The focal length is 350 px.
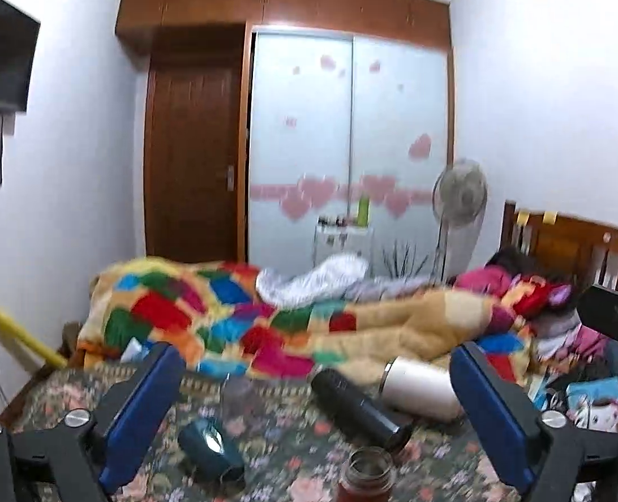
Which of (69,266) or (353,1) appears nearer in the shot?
(69,266)

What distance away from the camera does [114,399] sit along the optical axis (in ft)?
0.25

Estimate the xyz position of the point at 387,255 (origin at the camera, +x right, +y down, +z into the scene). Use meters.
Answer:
(0.572, 0.033, 2.483)

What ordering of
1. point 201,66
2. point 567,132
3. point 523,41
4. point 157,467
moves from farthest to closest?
point 201,66 → point 523,41 → point 567,132 → point 157,467

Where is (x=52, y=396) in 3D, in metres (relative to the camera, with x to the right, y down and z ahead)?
(-0.538, 0.304, 0.532)

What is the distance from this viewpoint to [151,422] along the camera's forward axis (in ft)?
0.28

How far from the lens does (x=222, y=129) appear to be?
2.74 metres

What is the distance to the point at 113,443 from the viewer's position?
0.212ft

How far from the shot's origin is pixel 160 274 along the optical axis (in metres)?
1.06

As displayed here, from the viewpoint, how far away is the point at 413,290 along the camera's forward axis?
1.06 meters

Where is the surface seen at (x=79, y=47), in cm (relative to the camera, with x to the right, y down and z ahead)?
(-135.4, -118.8, 144.6)

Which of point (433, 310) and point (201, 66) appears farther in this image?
point (201, 66)

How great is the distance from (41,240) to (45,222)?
0.10 meters

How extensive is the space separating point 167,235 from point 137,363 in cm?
235.3

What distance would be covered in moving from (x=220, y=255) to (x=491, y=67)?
2567 mm

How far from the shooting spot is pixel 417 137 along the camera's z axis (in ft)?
7.72

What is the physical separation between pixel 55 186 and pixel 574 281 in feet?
8.36

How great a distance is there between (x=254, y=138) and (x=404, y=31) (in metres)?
1.39

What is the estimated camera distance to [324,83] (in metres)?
2.21

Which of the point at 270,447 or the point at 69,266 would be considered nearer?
the point at 270,447

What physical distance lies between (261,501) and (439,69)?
2758mm

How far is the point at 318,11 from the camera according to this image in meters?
2.04

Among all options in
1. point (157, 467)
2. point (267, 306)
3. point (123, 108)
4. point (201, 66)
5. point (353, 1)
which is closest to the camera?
point (157, 467)
